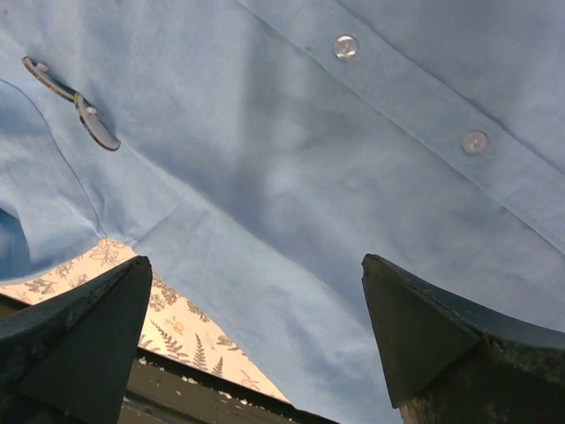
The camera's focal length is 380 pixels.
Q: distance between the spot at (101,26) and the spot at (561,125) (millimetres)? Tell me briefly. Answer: Best guess: 264 millimeters.
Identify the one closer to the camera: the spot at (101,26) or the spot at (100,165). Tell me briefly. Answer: Looks like the spot at (101,26).
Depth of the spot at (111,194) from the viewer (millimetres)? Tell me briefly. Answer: About 282 millimeters from the camera.
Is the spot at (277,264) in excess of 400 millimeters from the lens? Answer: No.
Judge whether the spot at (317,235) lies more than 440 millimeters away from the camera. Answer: No.
